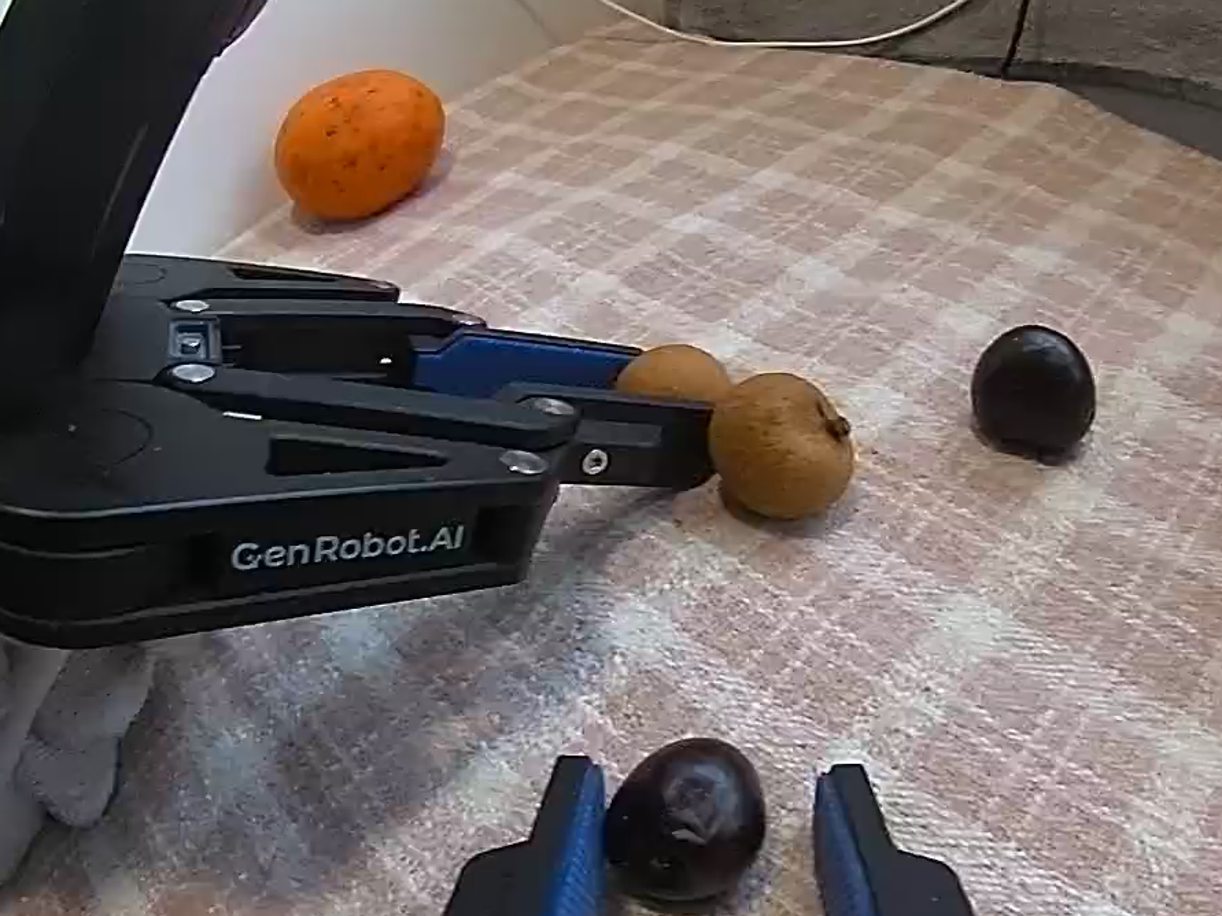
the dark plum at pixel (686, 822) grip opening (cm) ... 2
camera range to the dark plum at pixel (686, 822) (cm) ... 11
